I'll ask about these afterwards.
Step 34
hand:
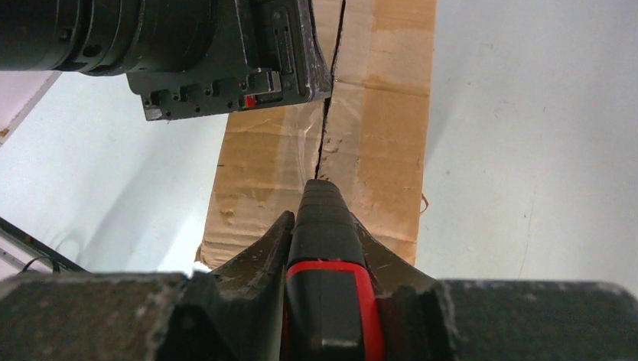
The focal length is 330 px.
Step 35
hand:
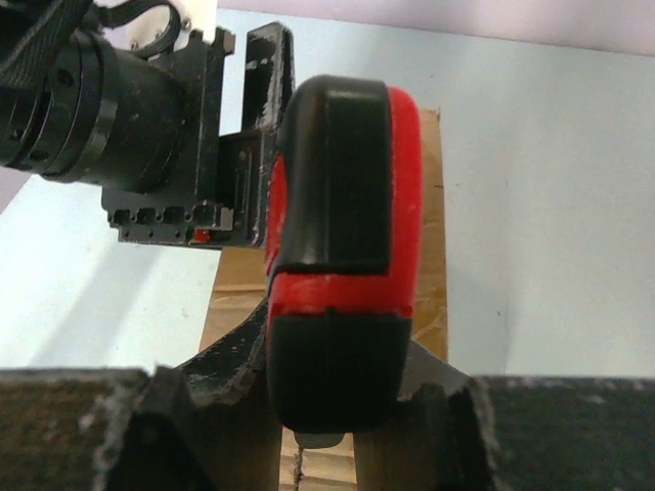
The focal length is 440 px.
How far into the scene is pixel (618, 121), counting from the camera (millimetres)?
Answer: 518 mm
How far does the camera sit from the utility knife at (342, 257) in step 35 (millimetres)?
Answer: 63 mm
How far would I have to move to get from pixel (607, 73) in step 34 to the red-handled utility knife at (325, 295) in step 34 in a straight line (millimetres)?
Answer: 583 mm
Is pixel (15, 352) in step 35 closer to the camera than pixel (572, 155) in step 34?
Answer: no
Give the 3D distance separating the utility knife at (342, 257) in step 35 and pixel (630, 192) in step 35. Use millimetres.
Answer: 525 mm
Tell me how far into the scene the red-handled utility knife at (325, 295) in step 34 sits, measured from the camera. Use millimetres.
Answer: 73 mm
